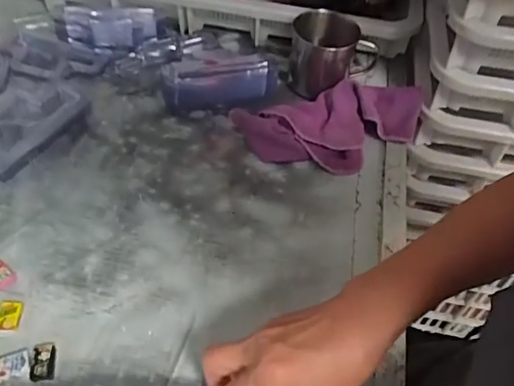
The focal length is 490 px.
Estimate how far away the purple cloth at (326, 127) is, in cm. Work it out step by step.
Endpoints: (246, 144), (422, 98)
True size ≈ 21.0 cm
Apparent size = √((422 − 246)² + (144 − 98)²) = 182 px
Depth = focal length × true size / apparent size = 490 × 21.0 / 182 = 56.5 cm
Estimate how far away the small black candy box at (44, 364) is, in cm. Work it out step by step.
Endpoints: (45, 342), (41, 381)
True size ≈ 3.1 cm
Apparent size = √((45 − 41)² + (381 − 342)²) = 39 px
Depth = focal length × true size / apparent size = 490 × 3.1 / 39 = 38.9 cm
